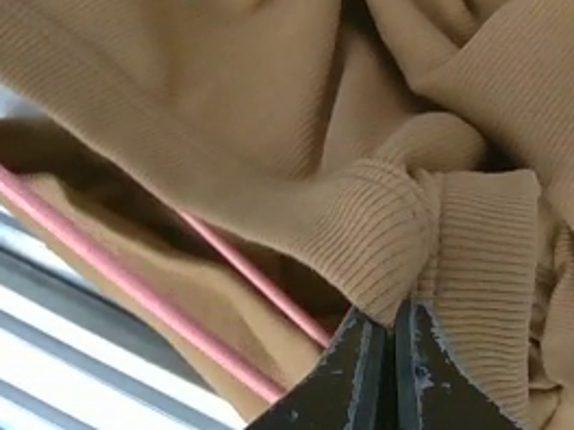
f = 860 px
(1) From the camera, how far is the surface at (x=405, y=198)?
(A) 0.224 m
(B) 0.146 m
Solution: (B) 0.146 m
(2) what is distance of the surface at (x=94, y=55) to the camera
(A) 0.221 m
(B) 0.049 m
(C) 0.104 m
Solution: (A) 0.221 m
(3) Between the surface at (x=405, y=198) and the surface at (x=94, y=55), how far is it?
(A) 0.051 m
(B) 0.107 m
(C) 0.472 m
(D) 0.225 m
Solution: (B) 0.107 m
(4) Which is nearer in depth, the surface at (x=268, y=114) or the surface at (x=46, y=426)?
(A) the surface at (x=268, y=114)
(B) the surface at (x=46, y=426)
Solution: (A) the surface at (x=268, y=114)
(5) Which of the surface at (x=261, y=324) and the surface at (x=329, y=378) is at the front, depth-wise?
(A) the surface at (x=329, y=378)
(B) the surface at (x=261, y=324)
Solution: (A) the surface at (x=329, y=378)
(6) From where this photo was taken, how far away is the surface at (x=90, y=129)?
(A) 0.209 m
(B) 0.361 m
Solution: (A) 0.209 m
